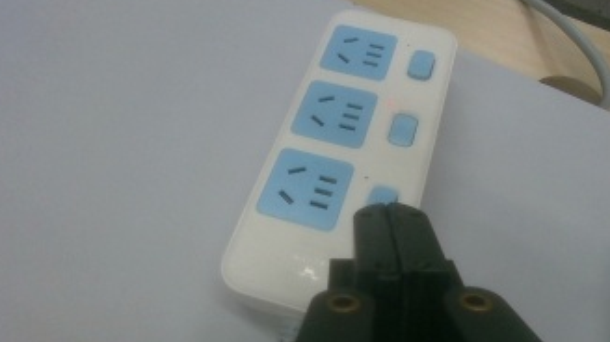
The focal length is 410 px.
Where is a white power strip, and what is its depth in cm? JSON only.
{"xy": [346, 162], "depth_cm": 18.0}
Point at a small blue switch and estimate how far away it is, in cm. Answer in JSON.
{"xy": [421, 64], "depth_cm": 20.5}
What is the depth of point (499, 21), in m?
0.30
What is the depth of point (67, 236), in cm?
19.4
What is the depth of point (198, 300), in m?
0.18
